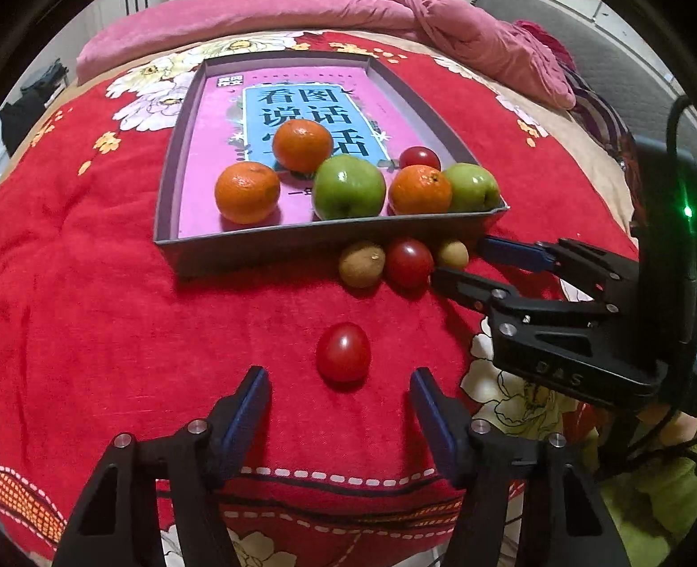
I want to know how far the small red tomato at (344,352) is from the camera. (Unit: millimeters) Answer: That's 126 millimeters.
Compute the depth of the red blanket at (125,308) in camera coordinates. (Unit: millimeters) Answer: It's roughly 120 millimeters from the lens.
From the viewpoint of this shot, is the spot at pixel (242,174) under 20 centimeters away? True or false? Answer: true
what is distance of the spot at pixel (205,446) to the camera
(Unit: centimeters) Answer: Estimated at 6.4 centimeters.
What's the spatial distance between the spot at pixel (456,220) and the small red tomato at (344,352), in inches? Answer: 4.2 inches or so.
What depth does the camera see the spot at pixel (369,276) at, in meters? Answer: I'd say 0.151 meters.
